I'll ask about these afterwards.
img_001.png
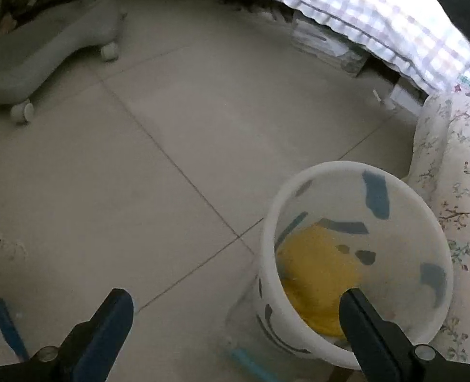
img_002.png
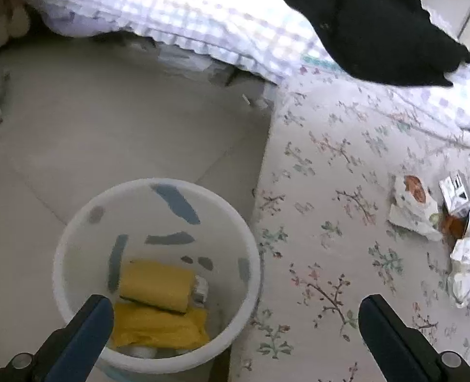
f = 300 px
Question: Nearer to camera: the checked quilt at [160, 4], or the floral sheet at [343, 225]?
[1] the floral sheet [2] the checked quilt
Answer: 1

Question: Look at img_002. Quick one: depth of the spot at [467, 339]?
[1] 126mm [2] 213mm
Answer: 2

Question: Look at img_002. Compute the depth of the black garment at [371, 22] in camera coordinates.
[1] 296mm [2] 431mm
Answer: 2

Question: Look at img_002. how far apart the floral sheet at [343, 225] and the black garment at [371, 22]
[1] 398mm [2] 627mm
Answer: 1

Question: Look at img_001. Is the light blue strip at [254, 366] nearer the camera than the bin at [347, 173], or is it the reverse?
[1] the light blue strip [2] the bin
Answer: 2

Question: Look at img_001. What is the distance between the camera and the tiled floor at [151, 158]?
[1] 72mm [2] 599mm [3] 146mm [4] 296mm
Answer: 2

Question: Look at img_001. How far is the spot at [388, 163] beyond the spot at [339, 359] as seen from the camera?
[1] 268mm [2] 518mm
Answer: 2

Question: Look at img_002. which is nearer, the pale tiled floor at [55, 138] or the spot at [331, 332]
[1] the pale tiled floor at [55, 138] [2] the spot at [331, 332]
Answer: 2

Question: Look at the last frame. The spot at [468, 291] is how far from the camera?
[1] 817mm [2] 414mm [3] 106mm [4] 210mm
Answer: 4

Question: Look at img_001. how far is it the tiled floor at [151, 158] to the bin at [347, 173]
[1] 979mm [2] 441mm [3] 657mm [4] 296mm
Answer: 2

